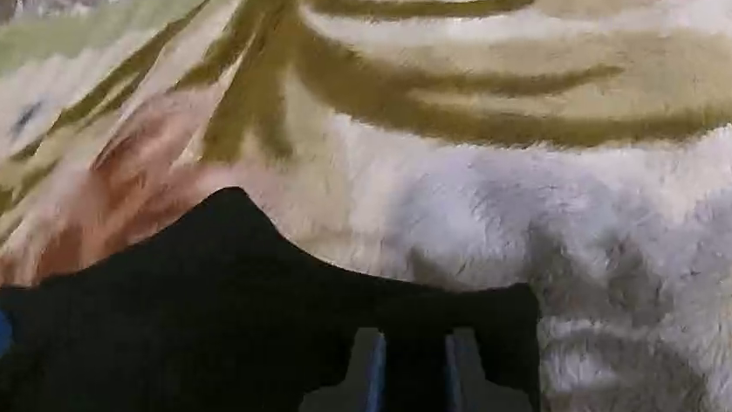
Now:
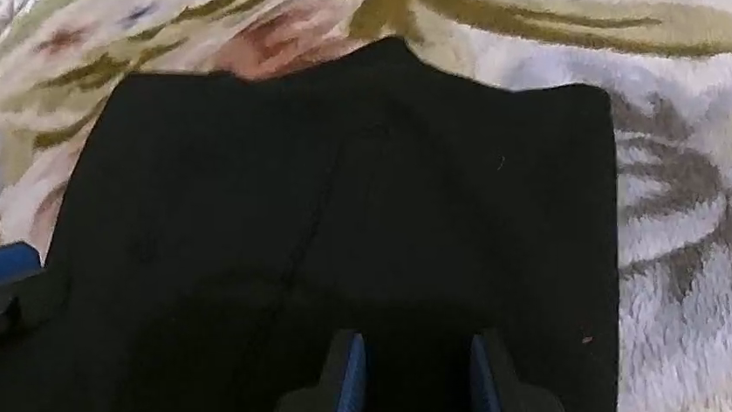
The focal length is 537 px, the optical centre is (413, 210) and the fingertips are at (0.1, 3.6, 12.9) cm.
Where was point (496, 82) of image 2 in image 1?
[376, 233]
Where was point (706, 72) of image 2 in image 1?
[693, 172]
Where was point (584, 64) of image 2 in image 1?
[502, 184]
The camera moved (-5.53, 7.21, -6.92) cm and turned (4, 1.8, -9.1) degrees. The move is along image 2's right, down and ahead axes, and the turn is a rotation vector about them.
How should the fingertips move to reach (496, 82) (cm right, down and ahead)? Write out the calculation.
Same point in image 1: (376, 233)
Lens distortion: small
With the camera's turn undone = (376, 233) rotated by (-4, -1.8, 9.1) degrees = (353, 263)
Disparity in y = 263 - 82 = 181 px
Pixels from centre = 263 - 210 = 53 px
Depth = (focal length * move down - pixels from centre * move ahead) / disparity = (537 * 7.21 - 53 * (-6.92)) / 181 = (3871.77 - (-366.76)) / 181 = 4238.53 / 181 = 23.4 cm
Right of the camera = (x - centre x) * depth / focal length = (496 - 413) * 23.4 / 537 = 3.6 cm
Down from the camera = (y - centre y) * depth / focal length = (82 - 210) * 23.4 / 537 = -5.6 cm
Offset = (right, down, depth) - fingertips = (3.6, -5.6, 23.4) - (0.1, 3.6, 12.9) = (3.5, -9.2, 10.5) cm
Would closing now pinch that exact spot? no
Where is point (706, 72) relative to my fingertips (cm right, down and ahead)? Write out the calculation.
Same point in image 1: (693, 172)
Lens distortion: too large to triangulate
Estimated depth ~ 20.8 cm
Right of the camera ~ 13.0 cm
Down from the camera ~ -6.1 cm
Offset = (right, down, depth) - fingertips = (13.0, -6.1, 20.8) - (0.1, 3.6, 12.9) = (12.9, -9.7, 7.9) cm
Would closing now pinch that exact spot? no
